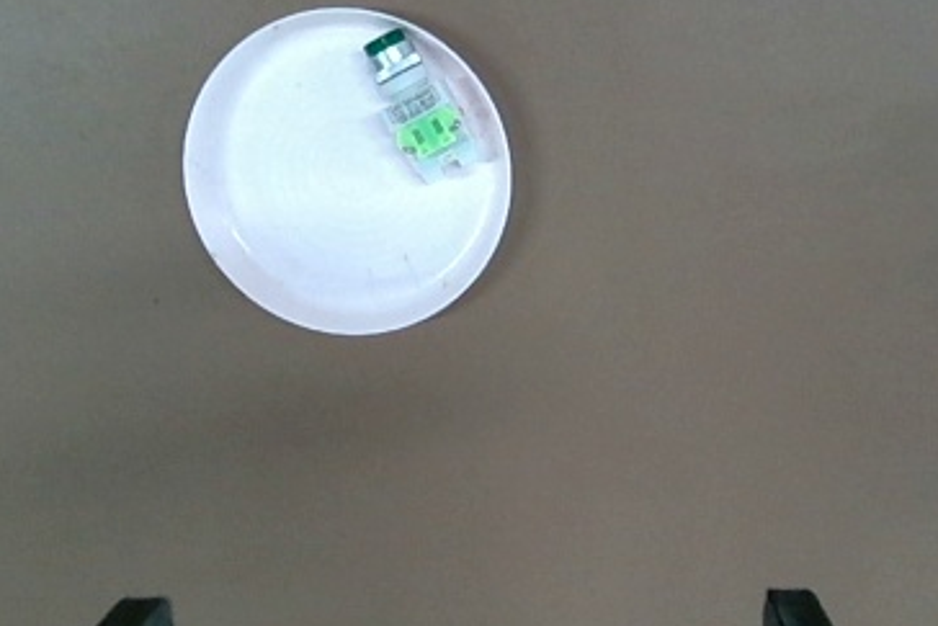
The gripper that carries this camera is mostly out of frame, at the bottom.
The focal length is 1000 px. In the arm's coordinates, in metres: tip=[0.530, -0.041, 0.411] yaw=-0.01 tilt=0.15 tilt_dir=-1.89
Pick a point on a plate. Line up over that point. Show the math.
Plate: pixel (310, 212)
Going straight down, the gripper lands at: (553, 182)
Offset right in the picture ≈ -0.141 m
Offset up in the picture ≈ -0.016 m
Picture right, in the arm's axes = (cos(yaw), sin(yaw)) = (cos(-0.01), sin(-0.01)) = (1.000, -0.010)
Picture up, in the arm's axes = (-sin(yaw), cos(yaw)) = (0.010, 1.000)
Move = offset right × picture right + offset up × picture up = -0.141 × (1.000, -0.010) + (-0.016) × (0.010, 1.000) = (-0.141, -0.015) m
Target = tip + move = (0.530, -0.041) + (-0.141, -0.015) = (0.389, -0.056) m
Length of the move = √((-0.141)² + (-0.015)²) = 0.142 m
Lined up before the move (within 0.02 m)? 0.142 ≥ 0.02, so no
